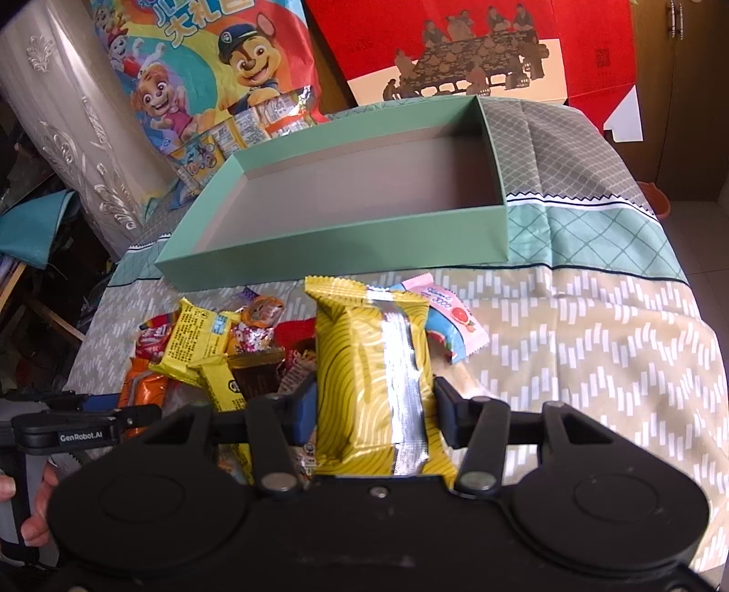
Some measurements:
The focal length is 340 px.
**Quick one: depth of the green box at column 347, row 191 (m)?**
0.394 m

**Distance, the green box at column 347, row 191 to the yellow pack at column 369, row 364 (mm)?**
319 mm

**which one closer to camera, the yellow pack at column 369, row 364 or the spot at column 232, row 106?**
the yellow pack at column 369, row 364

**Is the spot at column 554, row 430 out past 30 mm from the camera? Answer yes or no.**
yes

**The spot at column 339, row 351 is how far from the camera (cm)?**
11.8 cm

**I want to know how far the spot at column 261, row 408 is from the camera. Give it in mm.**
84 mm

